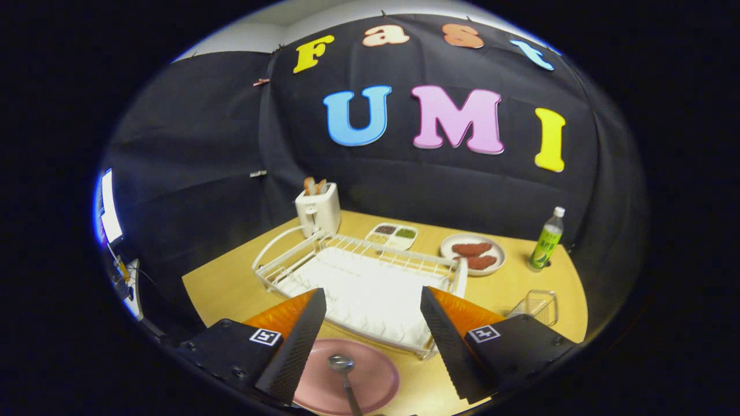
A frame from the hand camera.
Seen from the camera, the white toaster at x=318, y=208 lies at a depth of 0.574 metres.
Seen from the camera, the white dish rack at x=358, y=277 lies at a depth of 0.443 metres.
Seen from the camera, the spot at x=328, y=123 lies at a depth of 0.754 metres.
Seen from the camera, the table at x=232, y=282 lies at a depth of 0.402 metres.
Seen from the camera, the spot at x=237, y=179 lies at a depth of 0.793 metres.
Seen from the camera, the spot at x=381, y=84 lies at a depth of 0.602 metres.
